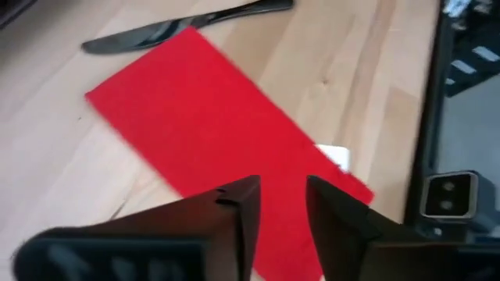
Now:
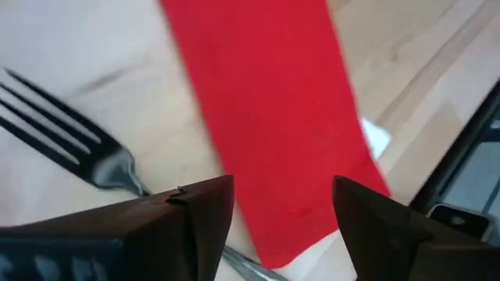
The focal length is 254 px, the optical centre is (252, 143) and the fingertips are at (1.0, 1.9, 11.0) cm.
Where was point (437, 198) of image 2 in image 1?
[430, 171]
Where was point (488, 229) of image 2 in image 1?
[471, 185]
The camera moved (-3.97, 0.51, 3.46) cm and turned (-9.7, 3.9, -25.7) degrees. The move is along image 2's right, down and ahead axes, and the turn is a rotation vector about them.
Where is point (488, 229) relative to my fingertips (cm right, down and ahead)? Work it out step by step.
Same point in image 1: (471, 185)
Lens distortion: small
With the camera's turn undone = (471, 185) rotated by (9.7, -3.9, 25.7) degrees = (408, 221)
Disparity in x = 408 - 488 = -80 px
Pixels from centre = 408 - 252 = 156 px
Depth = (focal length · move right - pixels from centre · move ahead) / disparity = (254 · (-3.97) - 156 · 3.46) / (-80) = (-1008.38 - 539.76) / (-80) = -1548.14 / (-80) = 19.4 cm
Right of the camera ≈ 18.3 cm
Down from the camera ≈ 6.7 cm
Offset = (right, down, depth) - fingertips = (18.3, 6.7, 19.4) - (1.0, 1.9, 11.0) = (17.3, 4.8, 8.4) cm
Would the fingertips close on that exact spot? no
